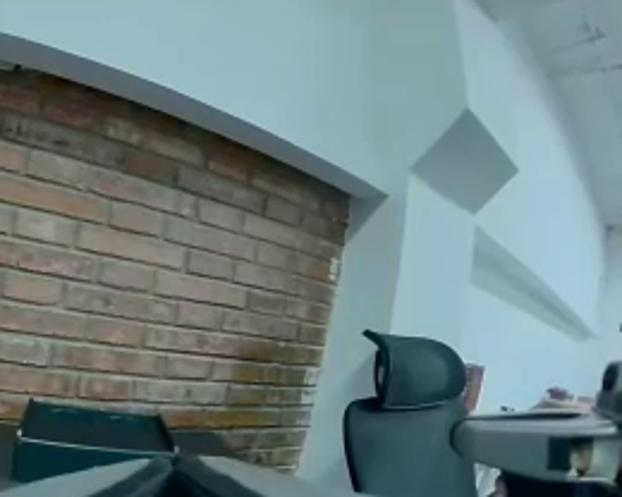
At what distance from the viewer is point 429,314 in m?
1.07

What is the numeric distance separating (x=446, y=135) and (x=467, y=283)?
1.686 ft

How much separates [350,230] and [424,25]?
25.17 inches

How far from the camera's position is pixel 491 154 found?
3.548 feet

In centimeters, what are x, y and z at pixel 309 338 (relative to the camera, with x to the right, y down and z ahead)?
(0.3, 24.7, 101.1)

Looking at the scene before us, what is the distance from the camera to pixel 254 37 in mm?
733

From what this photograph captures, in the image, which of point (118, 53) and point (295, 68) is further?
point (295, 68)

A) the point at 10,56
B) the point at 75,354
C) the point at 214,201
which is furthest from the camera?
the point at 214,201

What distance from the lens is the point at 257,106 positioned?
72.8cm

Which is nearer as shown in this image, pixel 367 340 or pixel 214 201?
pixel 214 201

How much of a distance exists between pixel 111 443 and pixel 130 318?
0.28 m

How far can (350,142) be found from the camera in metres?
0.93

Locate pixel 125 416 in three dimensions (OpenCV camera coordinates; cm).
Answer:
(-31.6, 30.7, 54.4)

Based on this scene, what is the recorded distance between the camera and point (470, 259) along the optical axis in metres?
1.26

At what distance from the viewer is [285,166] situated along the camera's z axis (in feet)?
3.15

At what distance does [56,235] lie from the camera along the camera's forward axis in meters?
0.56

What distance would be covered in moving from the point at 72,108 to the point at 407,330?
0.96 meters

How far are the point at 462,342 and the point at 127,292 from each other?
5.112 feet

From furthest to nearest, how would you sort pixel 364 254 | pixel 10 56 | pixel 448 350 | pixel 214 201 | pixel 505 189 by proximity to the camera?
pixel 505 189
pixel 364 254
pixel 448 350
pixel 214 201
pixel 10 56

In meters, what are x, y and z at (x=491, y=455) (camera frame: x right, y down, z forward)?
(0.115, 0.117, 0.203)

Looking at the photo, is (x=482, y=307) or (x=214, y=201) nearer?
(x=214, y=201)

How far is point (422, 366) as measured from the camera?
0.84m

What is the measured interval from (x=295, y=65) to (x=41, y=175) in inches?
23.59
